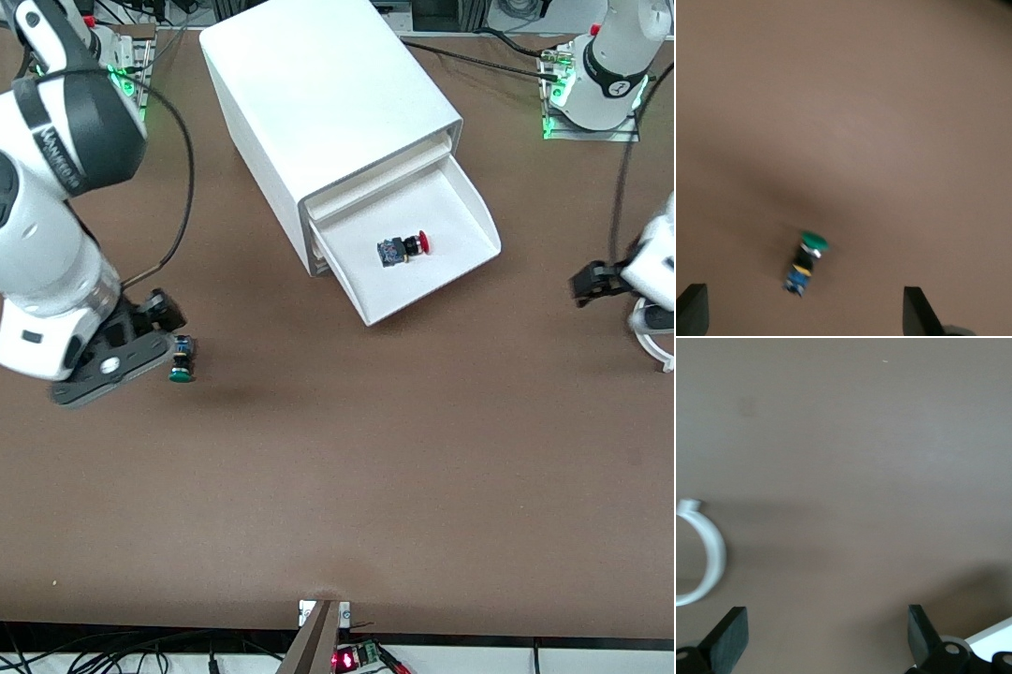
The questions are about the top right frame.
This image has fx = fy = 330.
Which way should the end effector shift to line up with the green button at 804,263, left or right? left
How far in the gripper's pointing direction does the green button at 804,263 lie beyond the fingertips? 26.7cm
